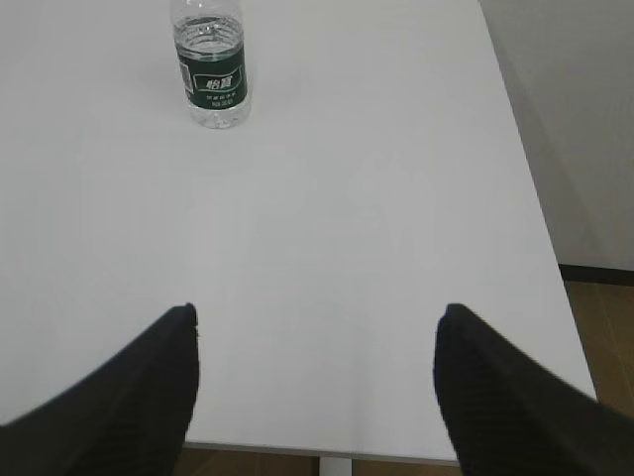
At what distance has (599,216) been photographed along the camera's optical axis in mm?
1027

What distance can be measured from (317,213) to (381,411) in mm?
168

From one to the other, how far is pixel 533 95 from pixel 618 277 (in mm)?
654

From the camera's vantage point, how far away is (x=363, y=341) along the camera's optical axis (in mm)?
347

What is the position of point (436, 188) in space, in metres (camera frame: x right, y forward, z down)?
(0.107, 0.444, -0.028)

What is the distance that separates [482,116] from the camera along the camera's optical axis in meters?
0.513

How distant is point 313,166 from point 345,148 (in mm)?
40

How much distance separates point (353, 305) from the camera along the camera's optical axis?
36.4 centimetres

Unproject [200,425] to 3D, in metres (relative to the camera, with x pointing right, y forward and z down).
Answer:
(-0.074, 0.305, 0.128)

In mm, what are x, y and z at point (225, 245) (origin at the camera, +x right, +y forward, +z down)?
(-75, 390, 21)

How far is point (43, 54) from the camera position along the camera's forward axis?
20.17 inches

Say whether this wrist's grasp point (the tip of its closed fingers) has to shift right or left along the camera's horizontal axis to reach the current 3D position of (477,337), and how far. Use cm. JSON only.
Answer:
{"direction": "right", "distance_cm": 3.3}

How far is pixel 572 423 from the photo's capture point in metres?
0.070

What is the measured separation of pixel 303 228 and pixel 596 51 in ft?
1.919

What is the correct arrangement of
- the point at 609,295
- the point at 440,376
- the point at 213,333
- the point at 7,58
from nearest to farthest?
the point at 440,376 → the point at 213,333 → the point at 7,58 → the point at 609,295

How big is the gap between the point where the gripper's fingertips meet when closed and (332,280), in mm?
257

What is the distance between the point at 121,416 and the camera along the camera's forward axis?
77 millimetres

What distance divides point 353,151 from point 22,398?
32.4cm

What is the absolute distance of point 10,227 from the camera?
38.3cm

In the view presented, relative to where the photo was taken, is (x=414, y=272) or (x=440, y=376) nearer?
(x=440, y=376)

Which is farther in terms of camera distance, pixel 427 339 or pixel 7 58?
pixel 7 58

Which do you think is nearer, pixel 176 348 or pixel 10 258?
pixel 176 348

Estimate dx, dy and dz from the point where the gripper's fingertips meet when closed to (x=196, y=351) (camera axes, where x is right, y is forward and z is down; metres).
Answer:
(-0.028, -0.005, 0.006)

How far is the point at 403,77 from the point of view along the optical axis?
0.545 meters

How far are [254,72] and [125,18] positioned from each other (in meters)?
0.172

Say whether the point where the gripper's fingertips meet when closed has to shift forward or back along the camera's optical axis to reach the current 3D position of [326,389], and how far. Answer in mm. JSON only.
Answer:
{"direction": "forward", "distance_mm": 203}

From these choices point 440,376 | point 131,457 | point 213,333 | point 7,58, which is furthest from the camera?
point 7,58
